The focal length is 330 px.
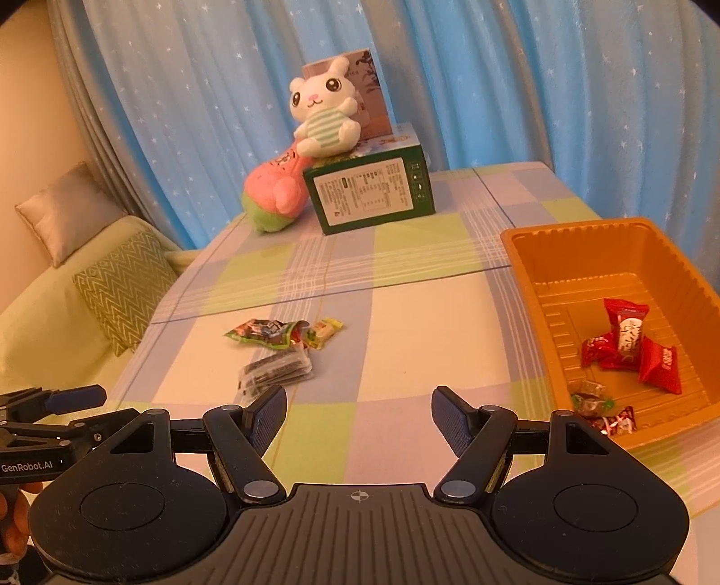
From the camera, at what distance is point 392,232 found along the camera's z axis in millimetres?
533

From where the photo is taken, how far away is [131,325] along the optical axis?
106.5cm

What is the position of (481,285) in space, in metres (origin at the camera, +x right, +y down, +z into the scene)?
(0.146, -0.031, 0.386)

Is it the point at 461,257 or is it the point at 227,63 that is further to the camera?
the point at 227,63

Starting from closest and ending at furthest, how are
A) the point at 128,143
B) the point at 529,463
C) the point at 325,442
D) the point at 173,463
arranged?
the point at 173,463, the point at 529,463, the point at 325,442, the point at 128,143

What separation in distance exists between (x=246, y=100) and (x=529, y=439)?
3.363 feet

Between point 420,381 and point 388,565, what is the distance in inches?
11.02

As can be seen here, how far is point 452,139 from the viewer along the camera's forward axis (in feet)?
2.432

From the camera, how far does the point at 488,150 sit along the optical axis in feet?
2.448

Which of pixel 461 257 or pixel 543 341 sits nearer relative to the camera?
pixel 543 341

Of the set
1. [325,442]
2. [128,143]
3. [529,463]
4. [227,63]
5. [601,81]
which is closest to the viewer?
[529,463]

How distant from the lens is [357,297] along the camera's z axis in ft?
1.421

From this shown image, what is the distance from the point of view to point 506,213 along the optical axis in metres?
0.493

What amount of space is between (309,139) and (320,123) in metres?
0.034

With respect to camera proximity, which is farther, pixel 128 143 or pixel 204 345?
pixel 128 143

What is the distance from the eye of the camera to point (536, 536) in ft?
0.134

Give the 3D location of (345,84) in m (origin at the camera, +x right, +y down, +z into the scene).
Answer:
(-0.023, -0.382, 0.475)

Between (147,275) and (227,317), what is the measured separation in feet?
2.991

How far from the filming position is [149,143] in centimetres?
105.4

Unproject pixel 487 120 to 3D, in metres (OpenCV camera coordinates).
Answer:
(0.317, -0.471, 0.695)

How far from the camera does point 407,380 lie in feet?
1.042

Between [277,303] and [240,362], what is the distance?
0.108 metres

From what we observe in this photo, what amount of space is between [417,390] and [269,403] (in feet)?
0.722
